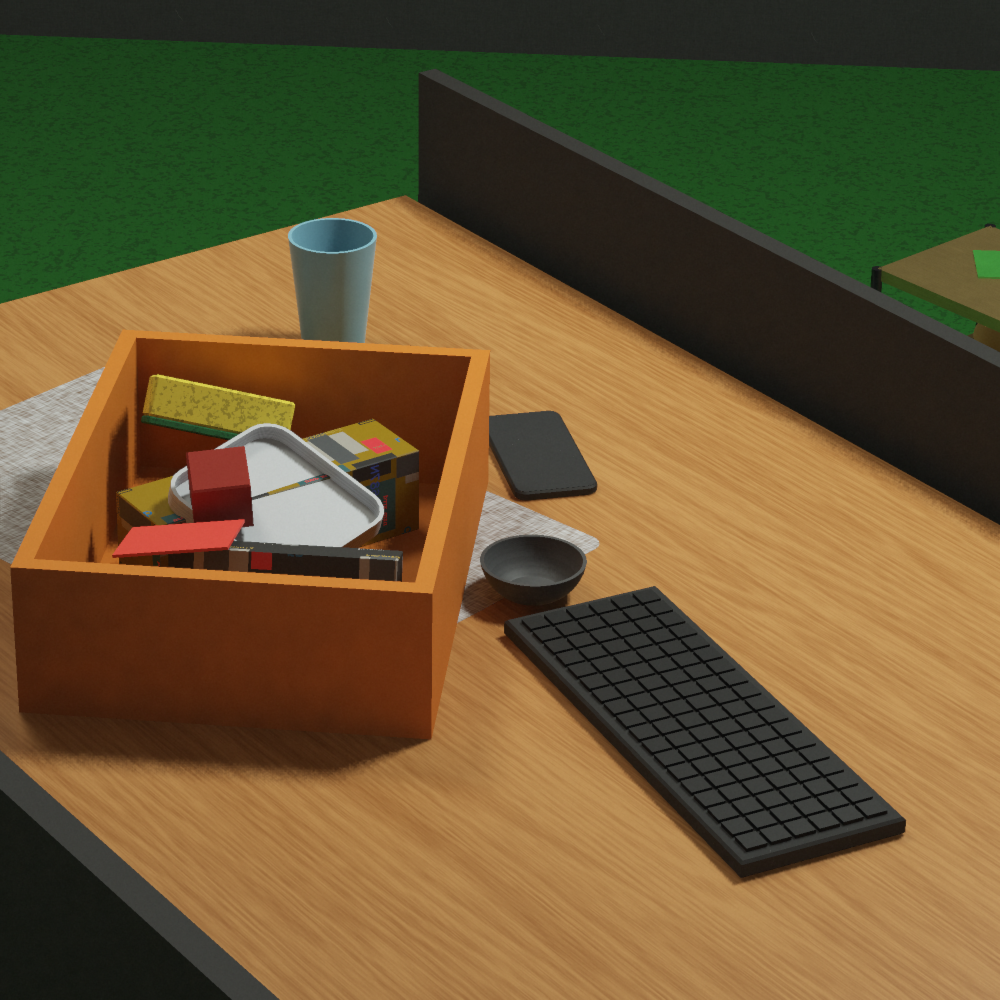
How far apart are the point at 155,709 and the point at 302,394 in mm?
395

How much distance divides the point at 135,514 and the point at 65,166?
3.25 meters

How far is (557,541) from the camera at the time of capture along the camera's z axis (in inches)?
101.72

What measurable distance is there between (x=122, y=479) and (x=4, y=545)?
111 mm

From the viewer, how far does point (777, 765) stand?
2325 mm

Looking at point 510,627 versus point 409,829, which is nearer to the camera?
point 409,829

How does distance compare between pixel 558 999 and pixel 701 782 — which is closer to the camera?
pixel 558 999

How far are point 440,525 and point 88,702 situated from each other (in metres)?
0.28

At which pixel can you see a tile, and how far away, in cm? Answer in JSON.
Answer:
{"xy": [179, 538], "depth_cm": 242.7}

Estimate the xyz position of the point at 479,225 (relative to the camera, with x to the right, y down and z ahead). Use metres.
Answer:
(-0.020, -0.266, 3.219)

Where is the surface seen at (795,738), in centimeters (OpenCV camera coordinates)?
(20.9, 16.9, 235.6)

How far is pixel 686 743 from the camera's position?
234.8 cm

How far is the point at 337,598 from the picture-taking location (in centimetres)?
233.3

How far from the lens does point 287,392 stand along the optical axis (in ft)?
8.84

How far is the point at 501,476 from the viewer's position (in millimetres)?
2742

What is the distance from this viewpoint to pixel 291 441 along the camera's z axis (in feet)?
8.49

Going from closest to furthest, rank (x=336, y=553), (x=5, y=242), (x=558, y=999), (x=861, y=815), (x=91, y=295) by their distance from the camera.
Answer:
(x=558, y=999) < (x=861, y=815) < (x=336, y=553) < (x=91, y=295) < (x=5, y=242)

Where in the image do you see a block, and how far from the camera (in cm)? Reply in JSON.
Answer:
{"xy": [220, 485], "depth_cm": 247.5}

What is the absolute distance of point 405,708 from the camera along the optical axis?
7.774 feet
